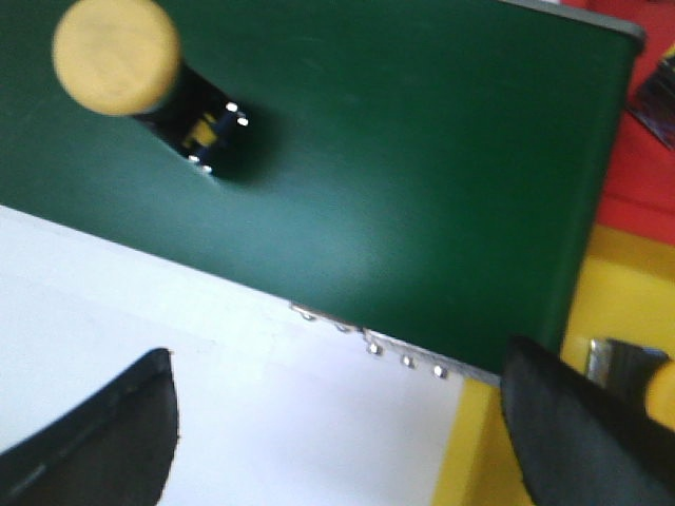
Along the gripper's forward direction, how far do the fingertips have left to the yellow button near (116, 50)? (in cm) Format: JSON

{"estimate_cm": 4.9}

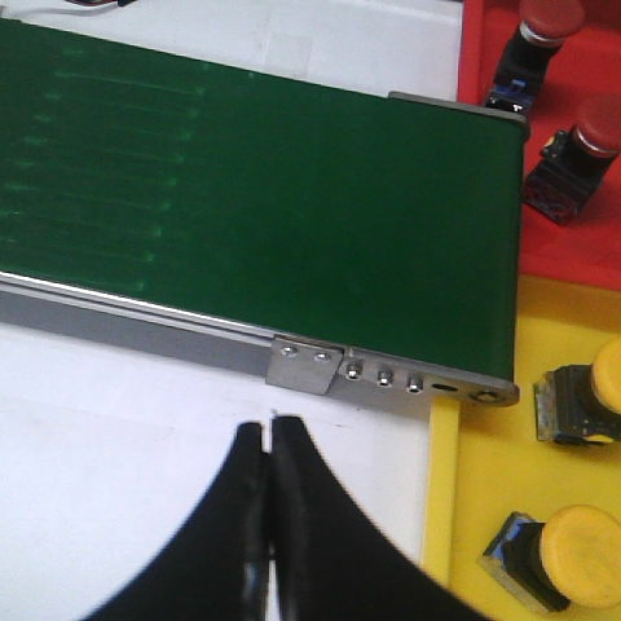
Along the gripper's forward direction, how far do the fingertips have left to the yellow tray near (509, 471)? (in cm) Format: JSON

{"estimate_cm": 18.7}

